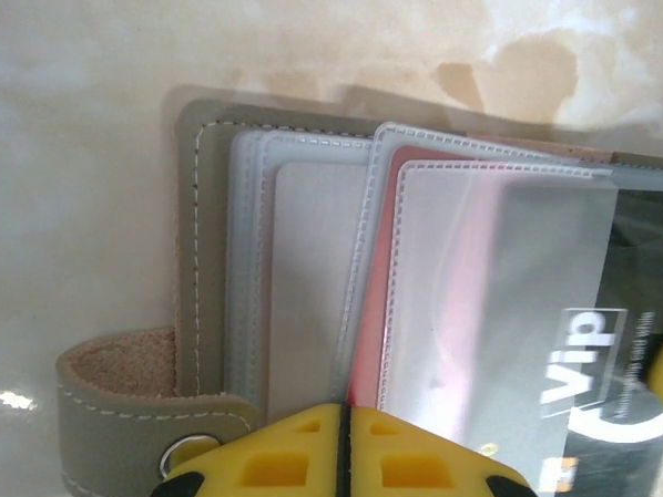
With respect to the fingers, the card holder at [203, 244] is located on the left.
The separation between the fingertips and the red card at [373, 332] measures 2.3 cm.
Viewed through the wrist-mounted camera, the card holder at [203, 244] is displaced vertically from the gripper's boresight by 4.2 cm up.
